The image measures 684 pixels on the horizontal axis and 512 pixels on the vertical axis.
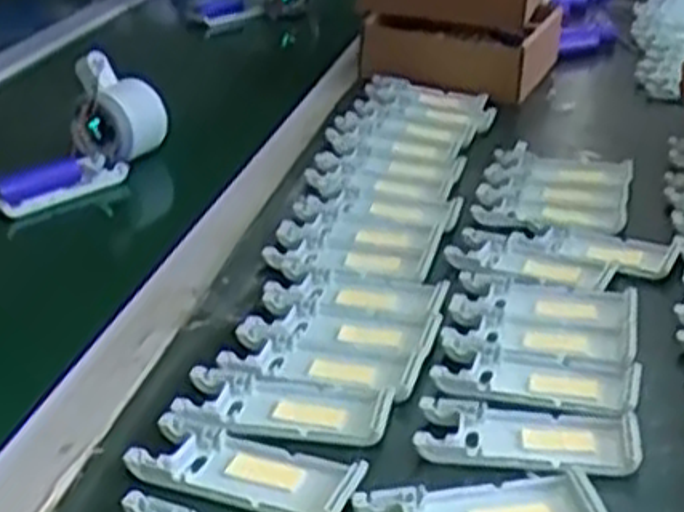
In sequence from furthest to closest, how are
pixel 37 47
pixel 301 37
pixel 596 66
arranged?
1. pixel 37 47
2. pixel 301 37
3. pixel 596 66

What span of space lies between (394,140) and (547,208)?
16.7 centimetres

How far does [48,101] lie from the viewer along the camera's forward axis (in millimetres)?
1493

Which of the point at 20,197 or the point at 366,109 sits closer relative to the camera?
the point at 20,197

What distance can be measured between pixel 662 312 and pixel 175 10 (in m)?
1.299

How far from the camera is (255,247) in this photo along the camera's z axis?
0.678m

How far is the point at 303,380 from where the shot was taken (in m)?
0.551

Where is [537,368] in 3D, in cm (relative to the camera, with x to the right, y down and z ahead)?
(10.5, 6.0, 55.8)

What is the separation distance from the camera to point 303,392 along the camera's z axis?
1.772ft

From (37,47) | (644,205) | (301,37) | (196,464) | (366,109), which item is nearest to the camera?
(196,464)

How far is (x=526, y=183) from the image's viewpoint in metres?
0.777

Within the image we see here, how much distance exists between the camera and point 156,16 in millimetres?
1767

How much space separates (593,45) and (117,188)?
0.536 metres

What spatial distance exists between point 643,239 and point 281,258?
23.6 centimetres

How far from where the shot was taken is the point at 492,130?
88.6 cm

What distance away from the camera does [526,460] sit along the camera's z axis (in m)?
0.487

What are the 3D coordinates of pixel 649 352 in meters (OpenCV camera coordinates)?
(0.166, 0.052, 0.561)

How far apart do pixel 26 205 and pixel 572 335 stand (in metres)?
0.412

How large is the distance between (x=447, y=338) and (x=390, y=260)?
0.114 m

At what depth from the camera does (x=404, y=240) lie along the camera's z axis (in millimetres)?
700

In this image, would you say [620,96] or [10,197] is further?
[620,96]

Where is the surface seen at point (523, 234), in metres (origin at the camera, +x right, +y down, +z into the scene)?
(0.120, -0.014, 0.694)
